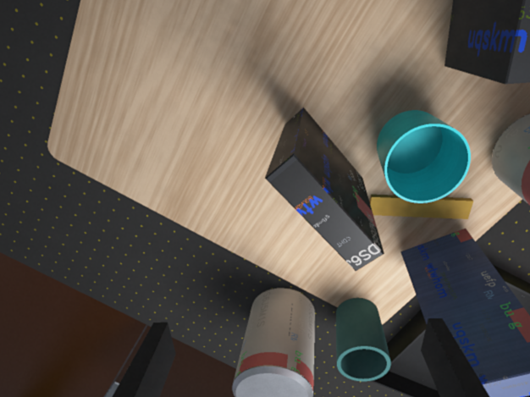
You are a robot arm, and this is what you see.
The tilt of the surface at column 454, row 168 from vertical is 2 deg.
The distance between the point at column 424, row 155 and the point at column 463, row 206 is 0.063 metres.
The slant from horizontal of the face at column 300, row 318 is 90 deg.
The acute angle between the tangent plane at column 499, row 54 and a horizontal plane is 90 deg.
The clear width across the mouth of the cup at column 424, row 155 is 0.056 metres.
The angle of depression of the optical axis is 63 deg.
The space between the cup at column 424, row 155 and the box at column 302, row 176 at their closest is 0.019 metres.
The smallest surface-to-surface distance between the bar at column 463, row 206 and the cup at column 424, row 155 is 0.021 metres.
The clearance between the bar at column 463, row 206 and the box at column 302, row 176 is 0.018 metres.
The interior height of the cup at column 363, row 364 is 0.062 metres.
